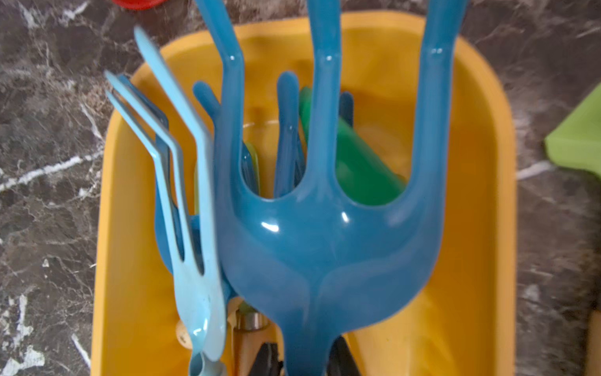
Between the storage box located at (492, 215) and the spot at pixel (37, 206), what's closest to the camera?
the storage box located at (492, 215)
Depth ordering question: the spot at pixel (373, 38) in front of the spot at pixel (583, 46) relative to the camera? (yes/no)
yes
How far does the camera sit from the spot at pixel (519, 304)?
14 centimetres
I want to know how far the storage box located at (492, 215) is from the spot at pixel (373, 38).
8 centimetres
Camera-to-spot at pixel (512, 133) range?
9 centimetres
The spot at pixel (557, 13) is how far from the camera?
15 centimetres
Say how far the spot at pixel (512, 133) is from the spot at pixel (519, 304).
10 centimetres
